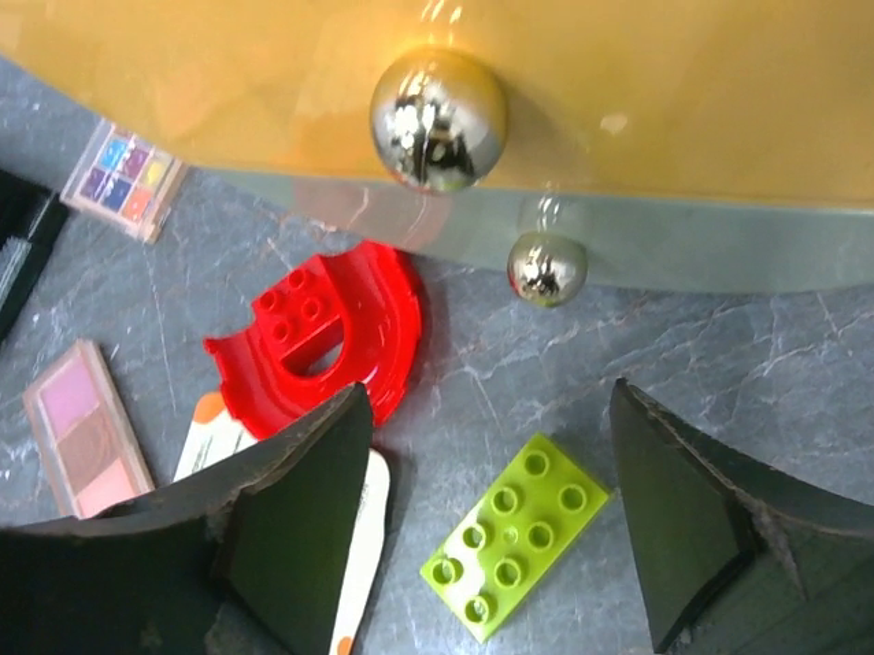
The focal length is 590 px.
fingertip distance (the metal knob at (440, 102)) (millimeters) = 80
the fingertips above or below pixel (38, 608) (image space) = above
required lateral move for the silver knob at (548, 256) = right
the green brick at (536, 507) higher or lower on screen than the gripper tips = lower
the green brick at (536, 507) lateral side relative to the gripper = right
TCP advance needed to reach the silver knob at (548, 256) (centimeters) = 3
